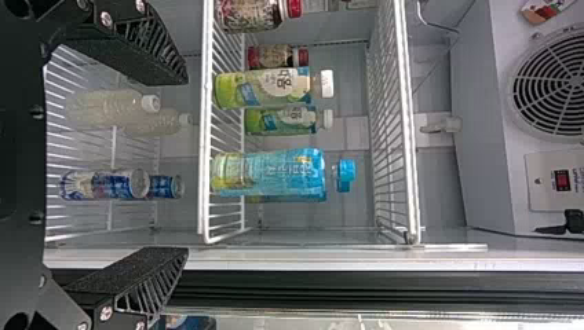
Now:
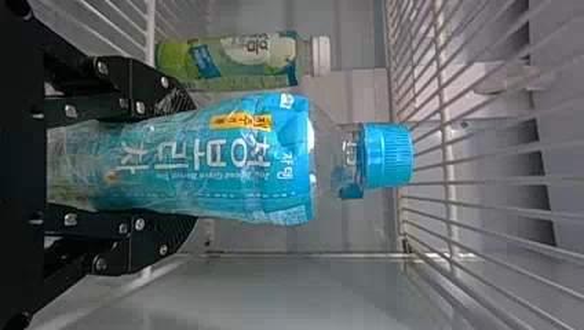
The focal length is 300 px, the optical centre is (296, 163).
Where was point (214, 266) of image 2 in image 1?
[267, 231]
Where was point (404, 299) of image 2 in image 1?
[367, 237]
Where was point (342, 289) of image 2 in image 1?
[338, 236]
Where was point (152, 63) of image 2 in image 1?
[243, 124]
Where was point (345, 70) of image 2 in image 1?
[342, 117]
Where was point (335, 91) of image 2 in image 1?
[336, 129]
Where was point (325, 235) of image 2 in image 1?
[331, 217]
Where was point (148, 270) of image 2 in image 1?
[243, 225]
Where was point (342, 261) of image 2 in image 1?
[340, 230]
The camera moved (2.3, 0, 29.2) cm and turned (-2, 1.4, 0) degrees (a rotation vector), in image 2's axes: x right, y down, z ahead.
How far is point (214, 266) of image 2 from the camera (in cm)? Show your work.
Same point in image 1: (267, 231)
Lens distortion: small
With the camera's turn undone = (267, 231) rotated by (2, -1.4, 0) degrees = (260, 220)
Shift in x = 260 - 214 = 46 px
Pixels from centre = 260 - 296 = -36 px
Depth = (focal length * move right - pixels from centre * move ahead) / shift = (300 * 2.3 - (-36) * 29.2) / 46 = (690 - (-1051.2)) / 46 = 1741.2 / 46 = 37.9 cm
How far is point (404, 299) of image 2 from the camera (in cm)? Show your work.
Same point in image 1: (367, 237)
Lens distortion: small
With the camera's turn undone = (367, 237) rotated by (2, -1.4, 0) degrees = (359, 226)
Shift in y = 226 - 299 = -73 px
Pixels from centre = 226 - 163 = 63 px
Depth = (focal length * move down - pixels from centre * move ahead) / shift = (300 * 0 - 63 * 29.2) / (-73) = (0 - 1839.6) / (-73) = -1839.6 / (-73) = 25.2 cm
